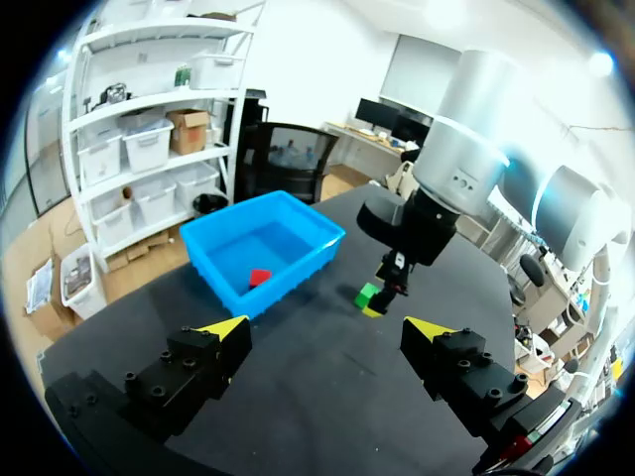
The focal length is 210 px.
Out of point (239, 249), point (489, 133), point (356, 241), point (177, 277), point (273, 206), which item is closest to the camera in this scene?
point (489, 133)

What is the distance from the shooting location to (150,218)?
981 millimetres

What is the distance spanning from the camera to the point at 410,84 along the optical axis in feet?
8.409

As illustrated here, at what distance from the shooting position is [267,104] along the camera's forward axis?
1.754 m

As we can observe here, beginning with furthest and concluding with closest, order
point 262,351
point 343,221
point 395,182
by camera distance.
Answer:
point 395,182
point 343,221
point 262,351

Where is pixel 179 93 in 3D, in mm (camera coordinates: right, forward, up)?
(-794, 695, 803)

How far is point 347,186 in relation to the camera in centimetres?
264.9

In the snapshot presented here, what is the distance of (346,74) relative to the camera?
2219mm

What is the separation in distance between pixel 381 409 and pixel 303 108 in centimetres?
270.4

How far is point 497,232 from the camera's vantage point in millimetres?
2171

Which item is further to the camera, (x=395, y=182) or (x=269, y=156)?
(x=395, y=182)

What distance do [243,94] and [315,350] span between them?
141.9cm

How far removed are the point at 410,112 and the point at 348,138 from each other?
119.3 centimetres

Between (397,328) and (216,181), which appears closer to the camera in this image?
(397,328)

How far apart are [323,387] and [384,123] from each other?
3272 mm

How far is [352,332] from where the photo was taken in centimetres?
29.5

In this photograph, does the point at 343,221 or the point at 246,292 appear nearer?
the point at 246,292

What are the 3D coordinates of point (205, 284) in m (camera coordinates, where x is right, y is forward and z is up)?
(-0.188, 0.284, -0.065)

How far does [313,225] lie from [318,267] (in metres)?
0.081

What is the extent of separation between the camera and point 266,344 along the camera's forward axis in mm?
244

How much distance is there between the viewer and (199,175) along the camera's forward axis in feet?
4.258

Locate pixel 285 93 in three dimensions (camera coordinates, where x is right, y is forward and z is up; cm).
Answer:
(-44.5, 181.9, 161.1)

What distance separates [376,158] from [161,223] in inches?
115.51
